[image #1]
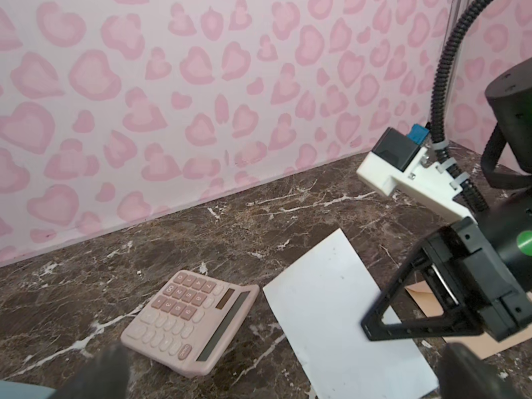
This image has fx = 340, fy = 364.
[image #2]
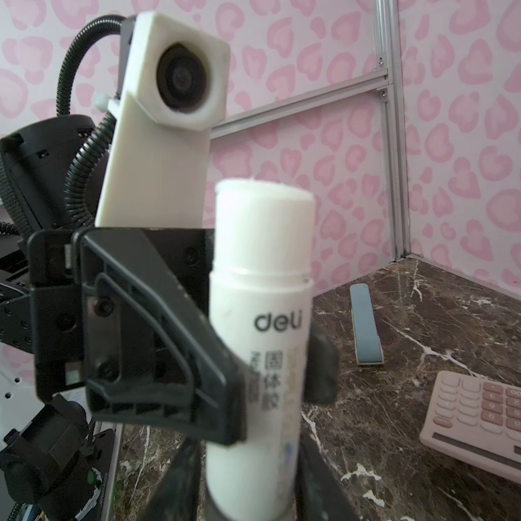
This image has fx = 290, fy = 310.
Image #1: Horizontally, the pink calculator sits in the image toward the left.
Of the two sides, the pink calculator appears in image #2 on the right.
